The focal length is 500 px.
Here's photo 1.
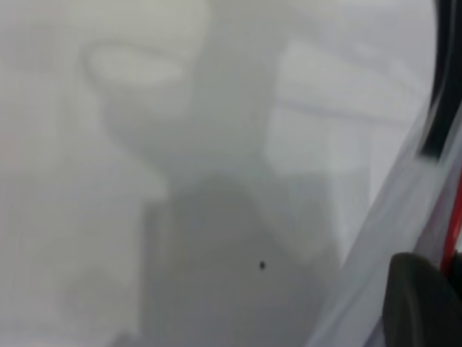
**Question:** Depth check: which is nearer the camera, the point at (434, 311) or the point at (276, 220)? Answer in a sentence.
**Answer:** Out of the point at (434, 311) and the point at (276, 220), closest to the camera is the point at (434, 311).

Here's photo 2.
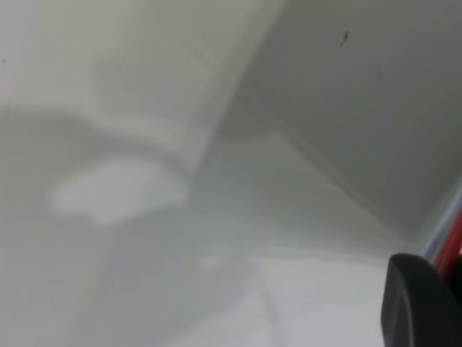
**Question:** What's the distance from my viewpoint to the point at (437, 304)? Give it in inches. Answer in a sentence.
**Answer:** The range from the camera to the point at (437, 304) is 3.9 inches.

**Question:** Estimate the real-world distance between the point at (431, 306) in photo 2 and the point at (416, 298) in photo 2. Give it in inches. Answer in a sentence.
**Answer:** The vector from the point at (431, 306) in photo 2 to the point at (416, 298) in photo 2 has a length of 0.3 inches.

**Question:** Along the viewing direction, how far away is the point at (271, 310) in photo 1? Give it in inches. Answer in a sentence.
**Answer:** The distance between the lens and the point at (271, 310) in photo 1 is 12.5 inches.

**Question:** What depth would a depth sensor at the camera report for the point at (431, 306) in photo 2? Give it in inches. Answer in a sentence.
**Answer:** The distance between the camera and the point at (431, 306) in photo 2 comes out to 3.9 inches.

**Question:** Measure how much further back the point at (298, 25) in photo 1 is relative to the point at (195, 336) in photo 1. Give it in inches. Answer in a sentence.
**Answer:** The distance from the camera to the point at (298, 25) in photo 1 exceeds that to the point at (195, 336) in photo 1 by 5.3 inches.

